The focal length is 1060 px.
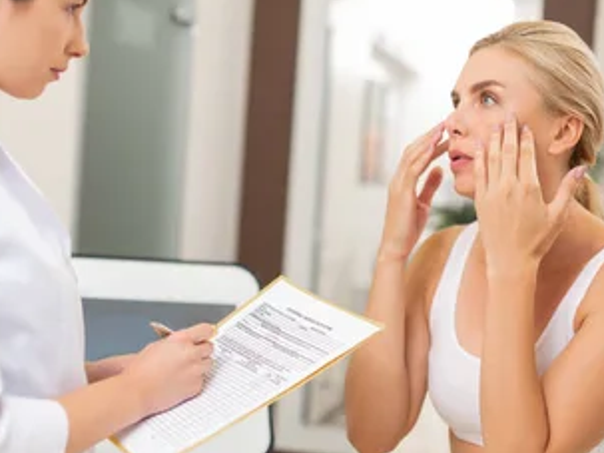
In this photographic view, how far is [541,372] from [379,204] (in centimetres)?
261

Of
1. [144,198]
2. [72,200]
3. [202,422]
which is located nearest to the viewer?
[202,422]

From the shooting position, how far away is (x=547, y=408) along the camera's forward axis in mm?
1332

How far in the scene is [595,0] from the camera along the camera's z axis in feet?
12.2

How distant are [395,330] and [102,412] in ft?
2.04

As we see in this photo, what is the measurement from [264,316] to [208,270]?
92 centimetres

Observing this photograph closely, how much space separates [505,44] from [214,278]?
856 mm

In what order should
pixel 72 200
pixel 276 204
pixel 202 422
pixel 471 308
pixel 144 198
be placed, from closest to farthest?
pixel 202 422, pixel 471 308, pixel 72 200, pixel 144 198, pixel 276 204

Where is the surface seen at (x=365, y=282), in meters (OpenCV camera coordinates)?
(0.24, 0.21, 4.01)

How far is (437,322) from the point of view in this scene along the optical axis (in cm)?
155

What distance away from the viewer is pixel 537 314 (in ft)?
4.86

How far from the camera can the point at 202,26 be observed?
3.72 metres

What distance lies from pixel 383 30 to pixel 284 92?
17.9 inches

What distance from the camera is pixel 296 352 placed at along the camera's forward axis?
3.81ft

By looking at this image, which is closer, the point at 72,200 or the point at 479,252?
the point at 479,252

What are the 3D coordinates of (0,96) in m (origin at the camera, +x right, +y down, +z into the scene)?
(-0.67, -0.29, 2.40)

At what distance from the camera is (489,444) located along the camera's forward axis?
131 centimetres

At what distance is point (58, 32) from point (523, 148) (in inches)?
23.6

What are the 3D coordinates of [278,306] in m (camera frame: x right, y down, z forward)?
(-0.03, 0.09, 1.24)

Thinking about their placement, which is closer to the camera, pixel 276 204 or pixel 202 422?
pixel 202 422

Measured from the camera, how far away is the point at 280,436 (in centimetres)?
402

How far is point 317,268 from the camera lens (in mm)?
4044

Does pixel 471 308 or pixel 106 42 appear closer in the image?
pixel 471 308
